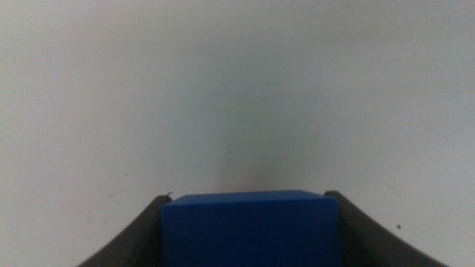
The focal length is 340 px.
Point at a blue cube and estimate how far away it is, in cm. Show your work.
Position in the image: (254, 228)
Opposite edges: (162, 228), (338, 228)
Size in the image = 338 - 162 = 176 px
Actual size ~ 5.3 cm
Depth = focal length * actual size / size in the image = 340 * 5.3 / 176 = 10.2 cm
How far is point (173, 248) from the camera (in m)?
0.10
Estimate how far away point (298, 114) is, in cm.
29.1
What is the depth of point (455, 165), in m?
0.29
